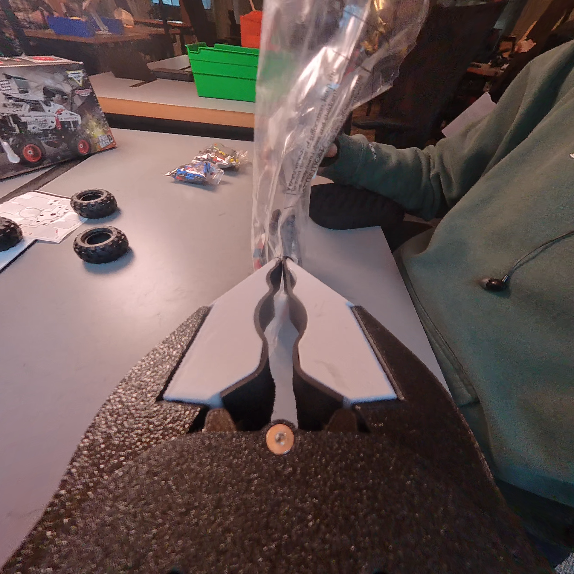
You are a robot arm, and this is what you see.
[INFO] depth at the green fleece at (512, 279): 21.8 centimetres
[INFO] the printed toy box at (43, 114) to the green bin at (223, 74) straight line: 42.8 centimetres
[INFO] depth order the grey table at (155, 310) vs the green bin at (223, 74) - farther: the green bin
[INFO] the white printed sheet at (40, 217) camera distance: 34.6 centimetres
